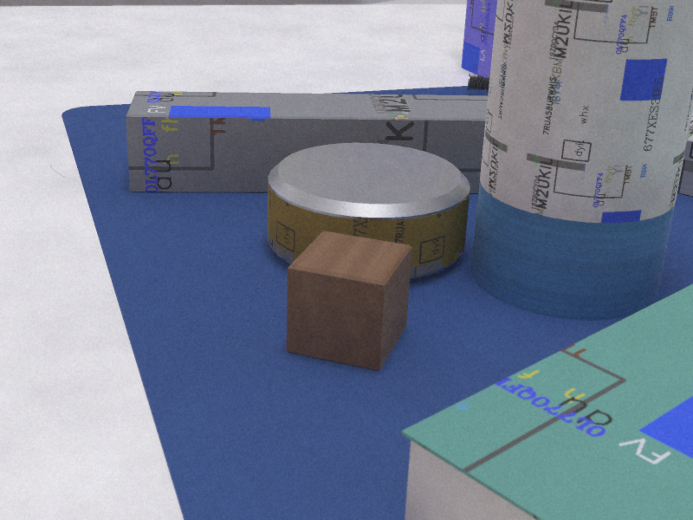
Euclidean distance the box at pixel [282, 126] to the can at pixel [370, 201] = 10.5 cm.
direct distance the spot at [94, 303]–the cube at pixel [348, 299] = 10.7 cm.
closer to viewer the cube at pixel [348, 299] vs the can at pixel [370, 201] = The cube.
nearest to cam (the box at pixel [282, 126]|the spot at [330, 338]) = The spot at [330, 338].
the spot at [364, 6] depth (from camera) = 96.4 cm.
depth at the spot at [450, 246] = 40.3 cm.
